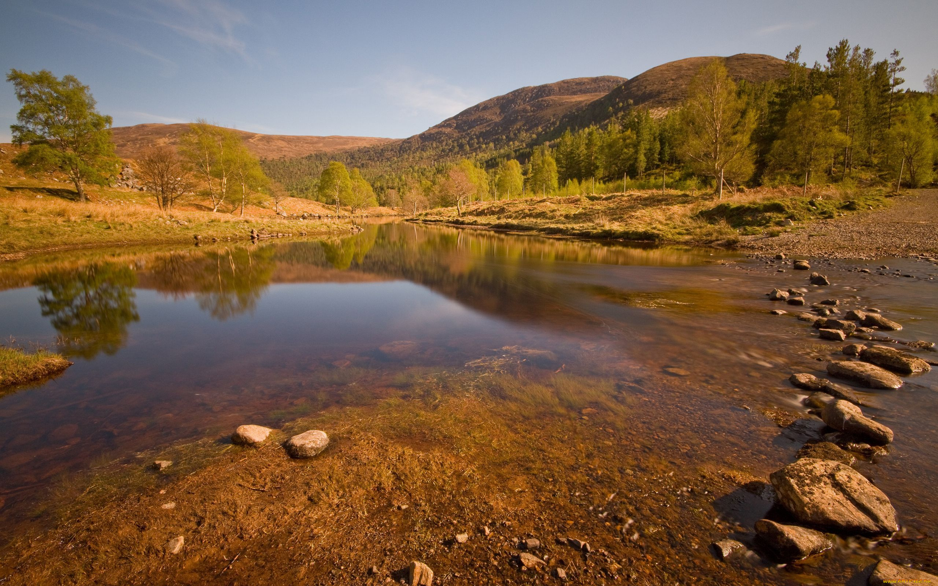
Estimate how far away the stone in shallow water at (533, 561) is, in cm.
339.6
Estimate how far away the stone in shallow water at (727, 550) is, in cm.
353.9
